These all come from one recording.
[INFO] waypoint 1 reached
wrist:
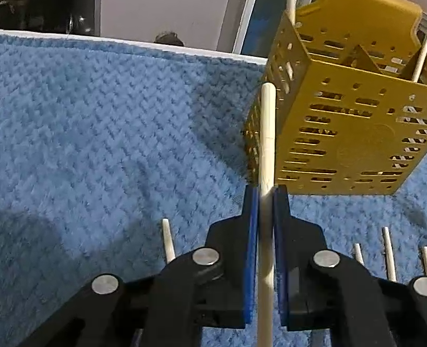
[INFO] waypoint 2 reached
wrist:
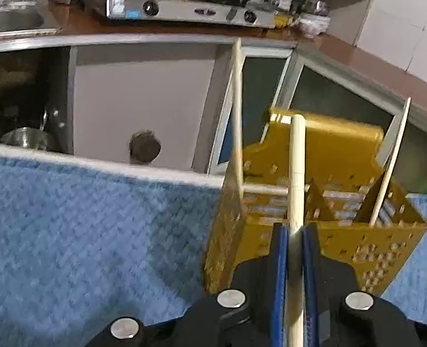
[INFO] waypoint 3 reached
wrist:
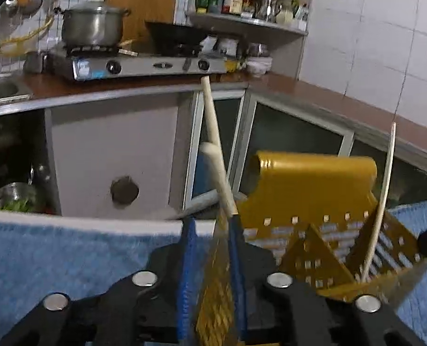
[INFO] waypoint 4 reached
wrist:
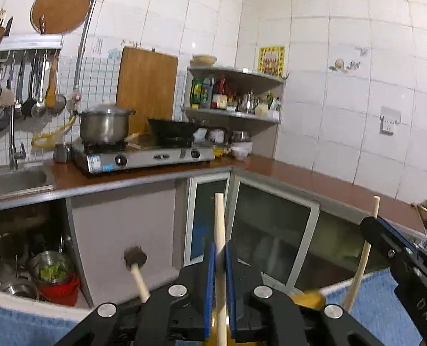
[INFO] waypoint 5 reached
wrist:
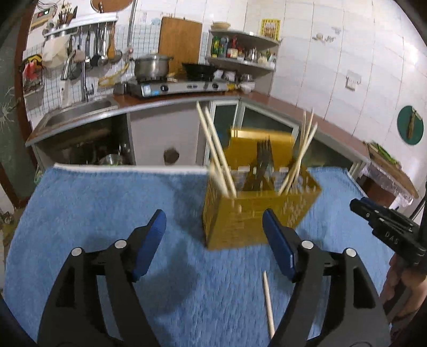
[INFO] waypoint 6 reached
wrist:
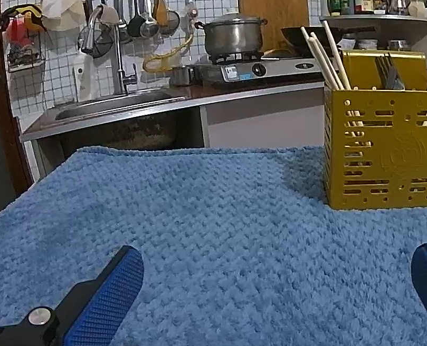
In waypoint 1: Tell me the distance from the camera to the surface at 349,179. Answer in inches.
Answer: 10.2 inches or so.
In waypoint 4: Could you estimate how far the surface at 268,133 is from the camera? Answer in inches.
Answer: 69.0 inches from the camera.
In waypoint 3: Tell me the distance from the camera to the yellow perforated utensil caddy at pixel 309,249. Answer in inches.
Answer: Somewhere near 8.0 inches.
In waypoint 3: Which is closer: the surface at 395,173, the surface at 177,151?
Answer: That's the surface at 395,173.
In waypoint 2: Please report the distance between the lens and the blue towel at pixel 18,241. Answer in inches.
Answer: 11.3 inches from the camera.
